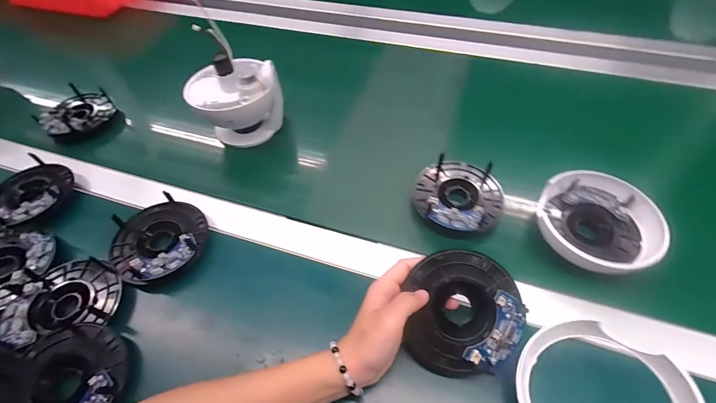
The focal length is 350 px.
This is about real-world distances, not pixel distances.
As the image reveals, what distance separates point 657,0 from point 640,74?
41.4cm

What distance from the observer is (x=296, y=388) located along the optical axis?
27.3 centimetres

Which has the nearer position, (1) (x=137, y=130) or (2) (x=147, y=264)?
(2) (x=147, y=264)

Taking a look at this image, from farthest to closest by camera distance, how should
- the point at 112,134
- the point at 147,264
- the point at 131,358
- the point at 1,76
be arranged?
the point at 1,76 > the point at 112,134 > the point at 147,264 > the point at 131,358

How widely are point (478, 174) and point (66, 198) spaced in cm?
52.2

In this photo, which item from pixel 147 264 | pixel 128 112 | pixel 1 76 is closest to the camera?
pixel 147 264

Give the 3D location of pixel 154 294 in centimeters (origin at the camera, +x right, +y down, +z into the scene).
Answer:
(-21.8, 9.9, 37.1)

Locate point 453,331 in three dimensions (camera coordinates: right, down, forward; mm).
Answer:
(84, 115, 307)

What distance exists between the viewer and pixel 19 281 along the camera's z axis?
367 mm

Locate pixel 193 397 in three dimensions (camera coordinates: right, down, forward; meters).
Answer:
(-0.123, 0.146, 0.260)

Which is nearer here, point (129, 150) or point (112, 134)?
point (112, 134)

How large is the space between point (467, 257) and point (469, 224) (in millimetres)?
77

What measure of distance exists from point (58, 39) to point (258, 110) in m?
0.686

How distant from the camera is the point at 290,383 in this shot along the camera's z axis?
27.3cm

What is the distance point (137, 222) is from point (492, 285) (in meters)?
0.387

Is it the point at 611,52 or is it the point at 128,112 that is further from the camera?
the point at 128,112

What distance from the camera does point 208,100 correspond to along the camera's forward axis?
0.454m

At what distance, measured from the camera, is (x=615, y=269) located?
33.9cm

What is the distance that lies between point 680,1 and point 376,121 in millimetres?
835

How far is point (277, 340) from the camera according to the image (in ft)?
1.112

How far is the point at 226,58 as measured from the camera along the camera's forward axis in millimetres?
441

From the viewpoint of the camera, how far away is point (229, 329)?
0.351m

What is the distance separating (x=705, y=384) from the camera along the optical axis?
1.018 ft
